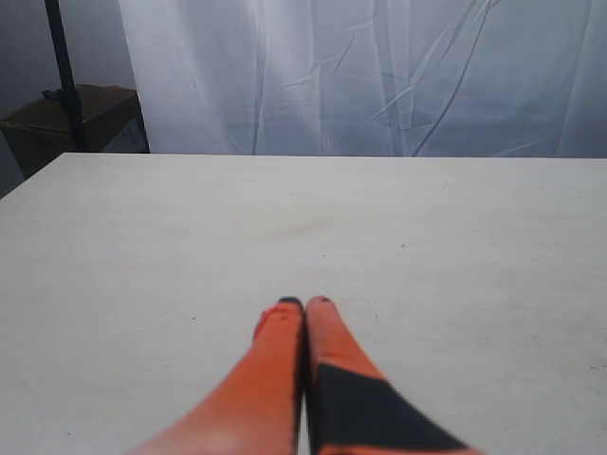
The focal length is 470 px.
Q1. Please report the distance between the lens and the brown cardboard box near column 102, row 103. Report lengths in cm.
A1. Approximately 91.7 centimeters

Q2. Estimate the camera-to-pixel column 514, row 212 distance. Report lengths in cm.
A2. Approximately 54.1 centimeters

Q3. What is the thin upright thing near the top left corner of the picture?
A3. A dark pole

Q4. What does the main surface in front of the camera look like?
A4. It is a flat, pale tabletop with a few faint marks.

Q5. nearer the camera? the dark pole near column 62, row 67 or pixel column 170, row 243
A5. Pixel column 170, row 243

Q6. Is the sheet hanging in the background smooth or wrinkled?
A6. The sheet is wrinkled, with visible creases running across it.

